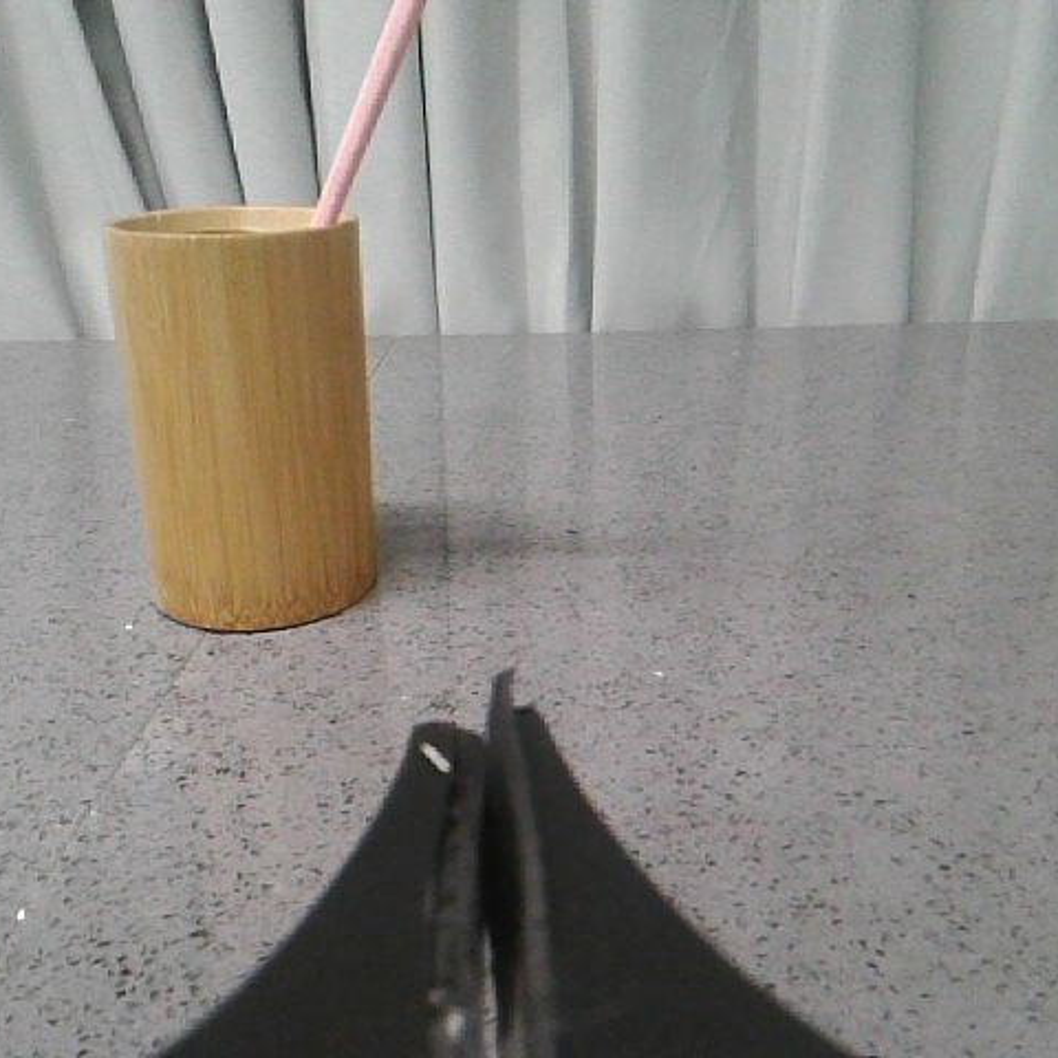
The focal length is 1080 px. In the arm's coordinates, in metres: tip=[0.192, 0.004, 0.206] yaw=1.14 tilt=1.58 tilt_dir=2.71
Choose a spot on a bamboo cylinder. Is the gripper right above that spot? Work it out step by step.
Bamboo cylinder: pixel (247, 415)
Going straight down, the gripper lands: below the image
Error right in the image ≈ -0.073 m
Error up in the image ≈ 0.226 m
Image right, in the arm's axes = (cos(yaw), sin(yaw)) = (cos(1.14), sin(1.14)) = (0.418, 0.909)
Image up, in the arm's axes = (-sin(yaw), cos(yaw)) = (-0.909, 0.418)
Move = error right * image right + error up * image up = -0.073 * (0.418, 0.909) + 0.226 * (-0.909, 0.418) = (-0.236, 0.028) m
New position = tip + move = (0.192, 0.004) + (-0.236, 0.028) = (-0.044, 0.032) m
Distance to move = sqrt((-0.236)^2 + 0.028^2) = 0.238 m
Lined up (within 0.02 m)? 0.238 >= 0.02, so no
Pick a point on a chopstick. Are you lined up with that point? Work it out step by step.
Chopstick: pixel (366, 106)
Going straight down, the gripper lands: below the image
Error right in the image ≈ -0.027 m
Error up in the image ≈ 0.243 m
Image right, in the arm's axes = (cos(yaw), sin(yaw)) = (cos(1.14), sin(1.14)) = (0.418, 0.909)
Image up, in the arm's axes = (-sin(yaw), cos(yaw)) = (-0.909, 0.418)
Move = error right * image right + error up * image up = -0.027 * (0.418, 0.909) + 0.243 * (-0.909, 0.418) = (-0.232, 0.077) m
New position = tip + move = (0.192, 0.004) + (-0.232, 0.077) = (-0.040, 0.081) m
Distance to move = sqrt((-0.232)^2 + 0.077^2) = 0.244 m
Lined up (within 0.02 m)? 0.244 >= 0.02, so no
